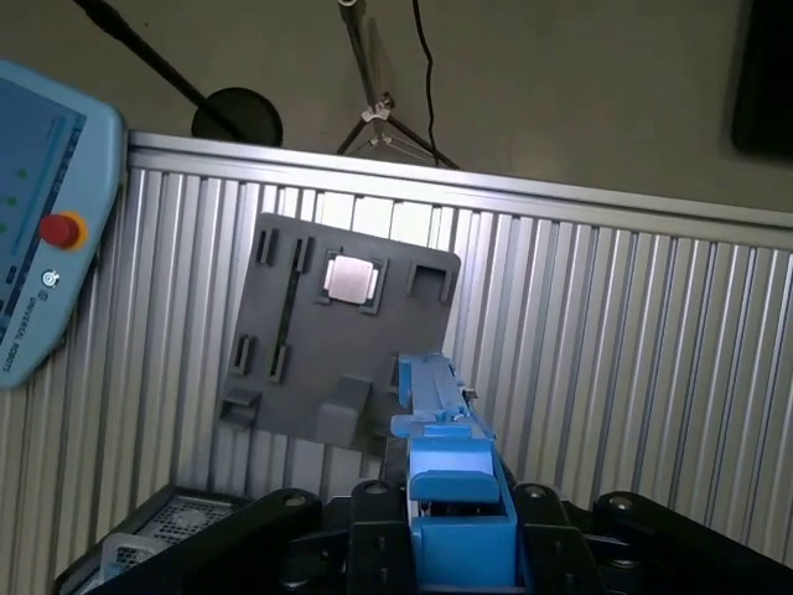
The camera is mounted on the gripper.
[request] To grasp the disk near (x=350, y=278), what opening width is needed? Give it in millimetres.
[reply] 51 mm
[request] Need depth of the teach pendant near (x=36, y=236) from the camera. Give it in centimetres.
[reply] 46.6 cm
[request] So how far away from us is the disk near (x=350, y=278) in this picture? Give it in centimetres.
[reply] 47.9 cm
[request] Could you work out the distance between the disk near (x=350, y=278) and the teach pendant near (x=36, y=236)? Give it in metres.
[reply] 0.304 m
